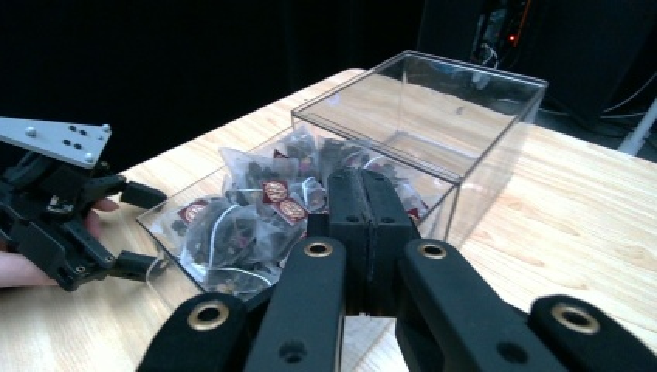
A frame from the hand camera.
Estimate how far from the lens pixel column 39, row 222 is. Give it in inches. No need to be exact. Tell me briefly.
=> Relative to the camera, pixel column 39, row 222 sits at a depth of 10 in.
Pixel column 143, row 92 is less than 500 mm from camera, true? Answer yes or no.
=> no
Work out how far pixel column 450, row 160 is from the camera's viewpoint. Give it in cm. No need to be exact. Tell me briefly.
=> Measured from the camera, pixel column 450, row 160 is 41 cm away.
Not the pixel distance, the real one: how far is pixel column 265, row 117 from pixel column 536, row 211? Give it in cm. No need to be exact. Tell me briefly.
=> The Euclidean distance from pixel column 265, row 117 to pixel column 536, row 211 measures 37 cm.
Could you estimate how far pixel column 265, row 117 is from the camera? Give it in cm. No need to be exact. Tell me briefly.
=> The z-distance from the camera to pixel column 265, row 117 is 51 cm.
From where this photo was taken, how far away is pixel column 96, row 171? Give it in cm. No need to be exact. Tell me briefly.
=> In camera coordinates, pixel column 96, row 171 has a depth of 32 cm.
